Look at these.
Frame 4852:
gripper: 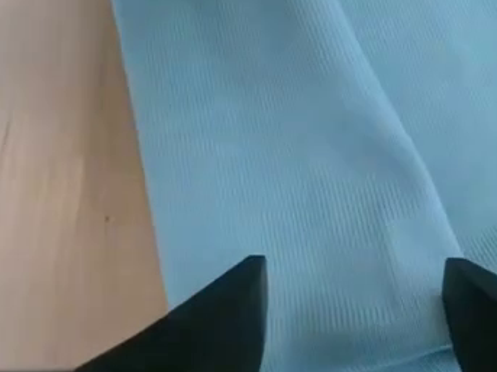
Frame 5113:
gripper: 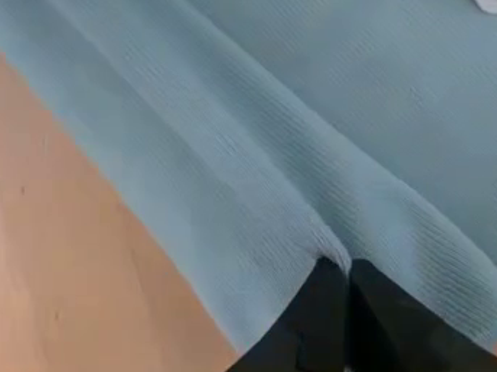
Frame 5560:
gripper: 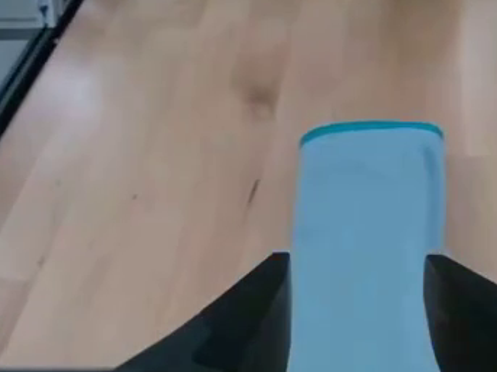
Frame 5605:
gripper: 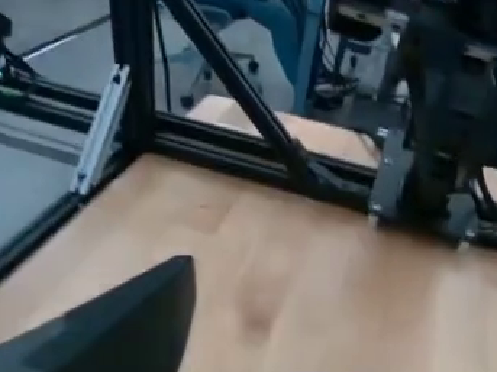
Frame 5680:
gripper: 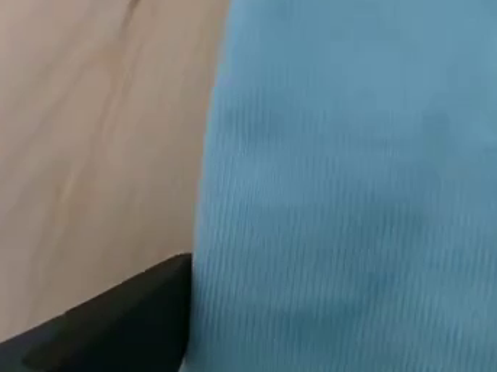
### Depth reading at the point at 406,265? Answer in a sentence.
Measured from the camera, the point at 406,265 is 90 mm away.

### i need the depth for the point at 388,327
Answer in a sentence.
The depth of the point at 388,327 is 90 mm.

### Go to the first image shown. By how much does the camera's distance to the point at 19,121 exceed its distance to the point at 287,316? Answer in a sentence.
The additional distance from the camera to the point at 19,121, beyond the point at 287,316, is 44 mm.

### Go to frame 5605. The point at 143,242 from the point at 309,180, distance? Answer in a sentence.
The distance separating the point at 143,242 and the point at 309,180 is roughly 204 mm.

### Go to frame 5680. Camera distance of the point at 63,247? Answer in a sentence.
From the lens, the point at 63,247 is about 98 mm away.

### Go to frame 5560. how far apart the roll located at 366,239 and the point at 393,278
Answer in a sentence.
Measured point to point, the roll located at 366,239 and the point at 393,278 are 29 mm apart.

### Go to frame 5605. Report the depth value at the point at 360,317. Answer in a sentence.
From the look of it, the point at 360,317 is 420 mm from the camera.

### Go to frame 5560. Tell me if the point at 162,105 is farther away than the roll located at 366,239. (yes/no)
Yes

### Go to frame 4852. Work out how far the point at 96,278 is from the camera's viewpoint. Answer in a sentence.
The camera is separated from the point at 96,278 by 147 mm.

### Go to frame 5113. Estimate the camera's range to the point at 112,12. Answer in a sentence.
In camera coordinates, the point at 112,12 has a depth of 155 mm.

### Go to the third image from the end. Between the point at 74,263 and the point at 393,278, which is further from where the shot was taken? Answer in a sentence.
Of the point at 393,278 and the point at 74,263, the one farther from the camera is the point at 74,263.

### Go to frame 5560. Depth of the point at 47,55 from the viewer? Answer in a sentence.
The distance from the camera to the point at 47,55 is 486 mm.

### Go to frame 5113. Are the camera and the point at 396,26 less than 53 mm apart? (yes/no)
No

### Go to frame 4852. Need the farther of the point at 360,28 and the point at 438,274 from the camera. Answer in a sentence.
Comparing the point at 360,28 with the point at 438,274, the object at greater depth is the point at 360,28.

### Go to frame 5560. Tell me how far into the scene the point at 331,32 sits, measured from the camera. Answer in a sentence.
The distance from the camera to the point at 331,32 is 421 mm.

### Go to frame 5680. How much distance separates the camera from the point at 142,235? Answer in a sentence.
The picture puts the point at 142,235 at a depth of 97 mm.

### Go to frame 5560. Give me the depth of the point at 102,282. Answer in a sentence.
The z-distance from the camera to the point at 102,282 is 317 mm.

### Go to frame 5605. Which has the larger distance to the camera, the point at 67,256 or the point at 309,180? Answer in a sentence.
Of the point at 67,256 and the point at 309,180, the one sitting further away is the point at 309,180.

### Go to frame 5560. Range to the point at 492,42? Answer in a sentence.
The point at 492,42 has a depth from the camera of 376 mm.

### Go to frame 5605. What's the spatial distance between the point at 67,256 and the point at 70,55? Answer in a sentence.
The distance separating the point at 67,256 and the point at 70,55 is roughly 2782 mm.

